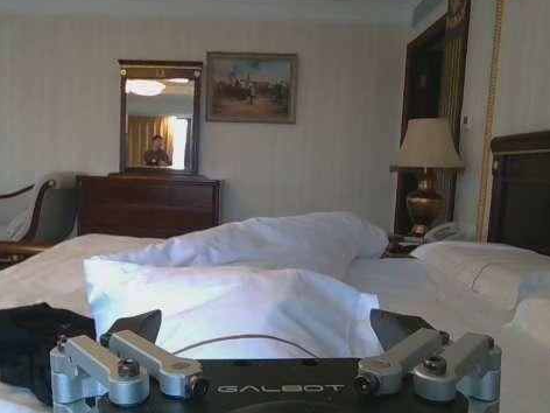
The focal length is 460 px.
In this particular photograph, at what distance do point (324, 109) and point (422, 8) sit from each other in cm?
102.1

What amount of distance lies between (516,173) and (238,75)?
236.6 centimetres

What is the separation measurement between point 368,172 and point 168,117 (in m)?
1.743

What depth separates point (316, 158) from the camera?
12.829 ft

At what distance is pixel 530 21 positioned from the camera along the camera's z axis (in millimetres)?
2168

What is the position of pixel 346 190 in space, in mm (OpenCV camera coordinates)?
(597, -133, 3943)

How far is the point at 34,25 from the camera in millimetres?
3695

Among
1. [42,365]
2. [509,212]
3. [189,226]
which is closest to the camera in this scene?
[42,365]

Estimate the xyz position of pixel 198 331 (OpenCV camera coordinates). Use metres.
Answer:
(-0.093, 0.151, 0.548)

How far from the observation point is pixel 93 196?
3429mm

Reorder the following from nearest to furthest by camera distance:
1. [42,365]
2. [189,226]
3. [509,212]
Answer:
[42,365]
[509,212]
[189,226]

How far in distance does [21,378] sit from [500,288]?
1.388 m

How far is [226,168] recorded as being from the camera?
3.883 metres

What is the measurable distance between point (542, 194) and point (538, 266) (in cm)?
48.2

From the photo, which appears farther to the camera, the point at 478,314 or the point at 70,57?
the point at 70,57

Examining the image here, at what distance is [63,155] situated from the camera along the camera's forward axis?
379.6cm

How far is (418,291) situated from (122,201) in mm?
2488

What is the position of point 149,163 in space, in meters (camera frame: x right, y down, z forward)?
(-1.063, -0.361, 3.831)

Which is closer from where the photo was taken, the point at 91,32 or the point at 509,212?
the point at 509,212

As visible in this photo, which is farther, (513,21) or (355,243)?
(513,21)

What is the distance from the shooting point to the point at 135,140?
3803mm

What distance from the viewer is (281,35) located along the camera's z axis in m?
3.811

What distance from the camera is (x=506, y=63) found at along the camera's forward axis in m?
2.359
